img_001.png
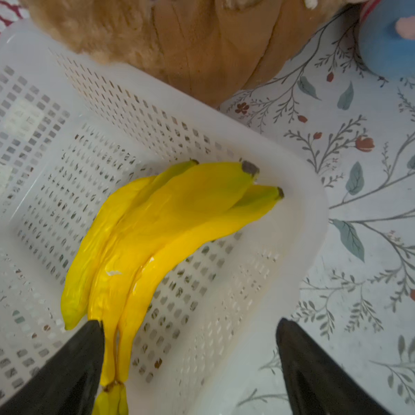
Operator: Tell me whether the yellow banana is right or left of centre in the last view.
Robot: left
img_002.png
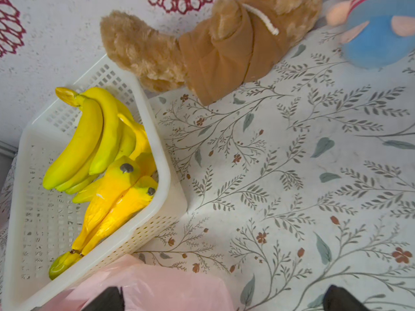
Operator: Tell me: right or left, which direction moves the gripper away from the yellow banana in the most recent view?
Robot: right
